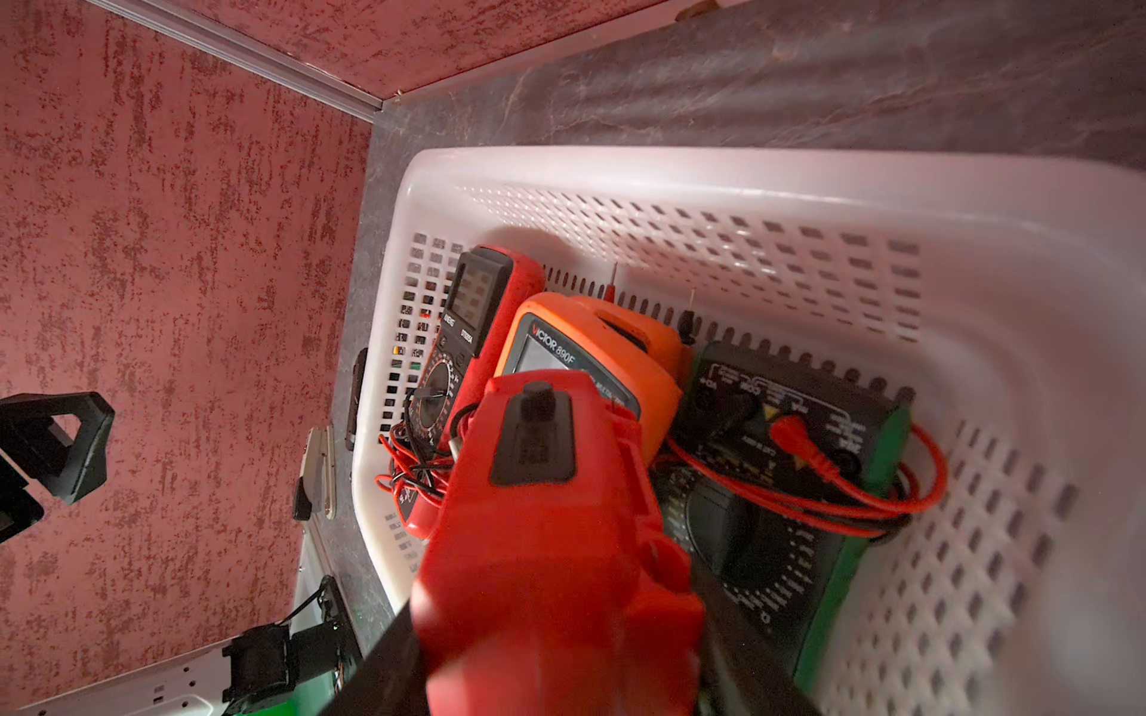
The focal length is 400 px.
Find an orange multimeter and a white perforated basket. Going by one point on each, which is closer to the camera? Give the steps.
Orange multimeter: at (567, 332), depth ≈ 17.3 cm
White perforated basket: at (949, 274), depth ≈ 9.9 cm
Compare the depths: 9.9 < 17.3
Closer: white perforated basket
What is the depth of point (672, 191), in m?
0.13
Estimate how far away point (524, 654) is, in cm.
6.4
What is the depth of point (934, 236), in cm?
8.8
